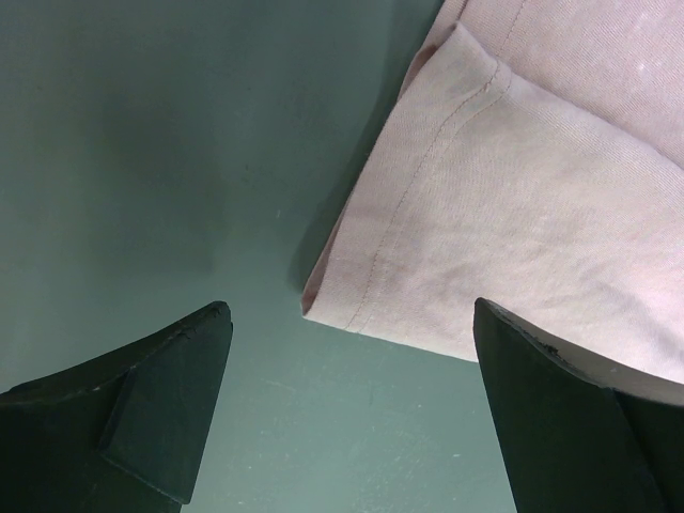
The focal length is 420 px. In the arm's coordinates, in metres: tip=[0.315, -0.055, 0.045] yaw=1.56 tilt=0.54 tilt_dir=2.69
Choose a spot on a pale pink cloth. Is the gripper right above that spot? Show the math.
Pale pink cloth: at (499, 192)
Where the gripper would land: (340, 291)
Offset right in the image ≈ 0.071 m
Offset up in the image ≈ 0.033 m
Image right, in the arm's axes = (cos(yaw), sin(yaw)) = (cos(1.56), sin(1.56)) = (0.011, 1.000)
Image up, in the arm's axes = (-sin(yaw), cos(yaw)) = (-1.000, 0.011)
Move = offset right × image right + offset up × image up = 0.071 × (0.011, 1.000) + 0.033 × (-1.000, 0.011) = (-0.032, 0.071) m
Goal = tip + move = (0.315, -0.055) + (-0.032, 0.071) = (0.283, 0.016) m
Length of the move = √((-0.032)² + 0.071²) = 0.078 m
Lined up (within 0.02 m)? 0.078 ≥ 0.02, so no
